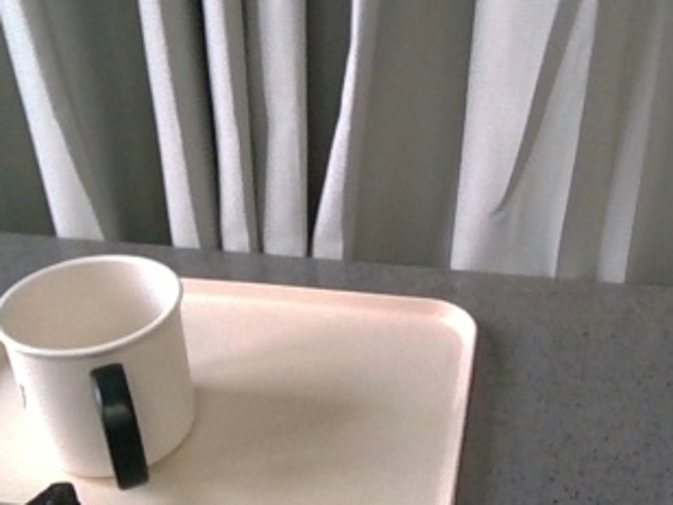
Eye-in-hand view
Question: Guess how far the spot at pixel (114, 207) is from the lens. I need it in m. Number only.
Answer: 0.707

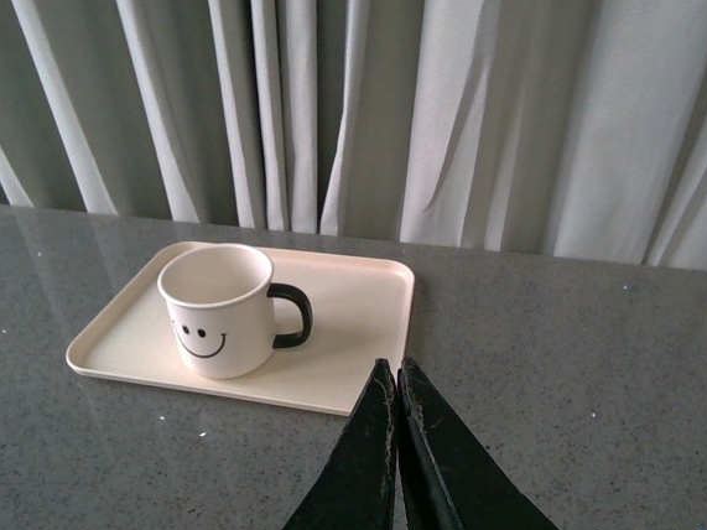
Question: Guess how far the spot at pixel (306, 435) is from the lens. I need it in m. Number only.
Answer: 0.386

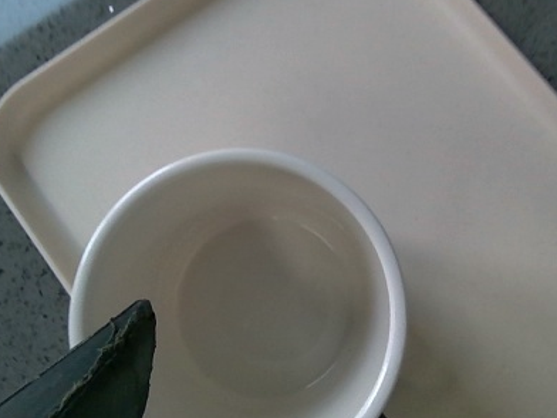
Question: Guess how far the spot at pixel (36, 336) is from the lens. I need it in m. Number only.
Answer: 0.255

